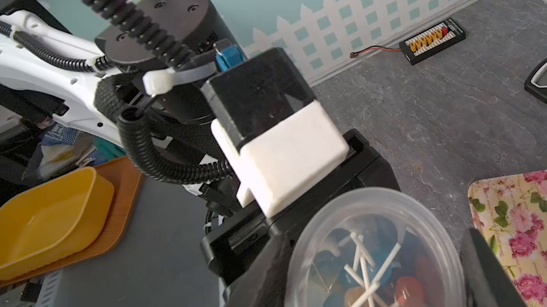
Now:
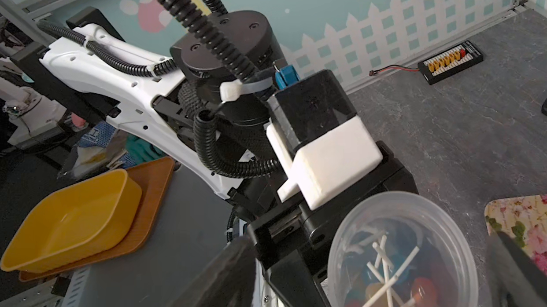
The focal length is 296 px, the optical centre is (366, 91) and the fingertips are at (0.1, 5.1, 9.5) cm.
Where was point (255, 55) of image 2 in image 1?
[194, 42]
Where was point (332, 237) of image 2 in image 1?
[291, 251]
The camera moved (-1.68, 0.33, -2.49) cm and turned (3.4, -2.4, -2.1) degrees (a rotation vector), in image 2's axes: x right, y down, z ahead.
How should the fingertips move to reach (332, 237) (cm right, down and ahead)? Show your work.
In image 1: (291, 251)
Lens distortion: small
With the camera's turn undone = (291, 251) rotated by (-3.4, 2.4, 2.1) degrees = (295, 270)
Disparity in x = 295 - 332 = -37 px
Pixels from centre = 295 - 366 = -71 px
Depth = (focal length * move right - pixels from centre * move ahead) / disparity = (296 * (-1.68) - (-71) * (-2.49)) / (-37) = (-497.28 - 176.79) / (-37) = -674.07 / (-37) = 18.2 cm
Right of the camera ≈ -2.1 cm
Down from the camera ≈ 8.4 cm
From the fingertips = (right, down, depth) - fingertips = (-2.1, 8.4, 18.2) - (0.1, 5.1, 9.5) = (-2.2, 3.3, 8.7) cm
Would closing now pinch that exact spot? no
